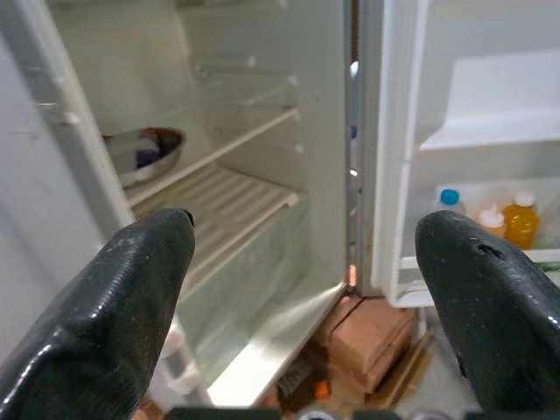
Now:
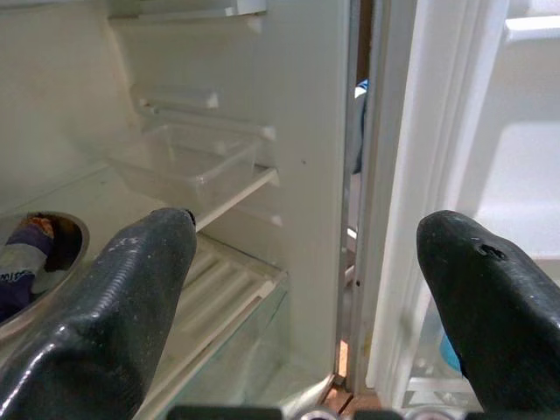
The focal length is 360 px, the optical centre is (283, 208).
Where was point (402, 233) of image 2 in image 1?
[387, 141]
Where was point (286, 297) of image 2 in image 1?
[307, 213]
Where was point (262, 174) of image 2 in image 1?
[287, 111]
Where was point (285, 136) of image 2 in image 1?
[304, 80]
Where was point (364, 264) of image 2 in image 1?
[363, 175]
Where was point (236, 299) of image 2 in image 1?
[271, 206]
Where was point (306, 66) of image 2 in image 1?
[317, 28]
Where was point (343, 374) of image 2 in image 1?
[353, 284]
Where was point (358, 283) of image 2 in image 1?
[360, 191]
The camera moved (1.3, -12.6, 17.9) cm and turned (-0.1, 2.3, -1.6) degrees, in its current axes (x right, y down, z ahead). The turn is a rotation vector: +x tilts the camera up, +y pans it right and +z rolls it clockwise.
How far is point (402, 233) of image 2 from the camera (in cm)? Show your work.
In image 1: (387, 141)
Lens distortion: small
Without the rotation = (387, 141) rotated by (0.1, -2.3, 1.6) degrees = (373, 144)
Parallax in y = 144 - 233 = -89 px
Pixels from centre = 144 - 208 = -64 px
Depth = (focal length × move down - pixels from centre × move ahead) / parallax = (360 × (-12.6) - (-64) × 17.9) / (-89) = (-4536 - (-1145.6)) / (-89) = -3390.4 / (-89) = 38.1 cm
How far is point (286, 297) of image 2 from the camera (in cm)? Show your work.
In image 1: (307, 213)
Lens distortion: small
Without the rotation = (307, 213) rotated by (0.1, -2.3, 1.6) degrees = (292, 213)
Parallax in y = 213 - 297 = -84 px
Pixels from centre = 213 - 208 = 5 px
Depth = (focal length × move down - pixels from centre × move ahead) / parallax = (360 × (-12.6) - 5 × 17.9) / (-84) = (-4536 - 89.5) / (-84) = -4625.5 / (-84) = 55.1 cm
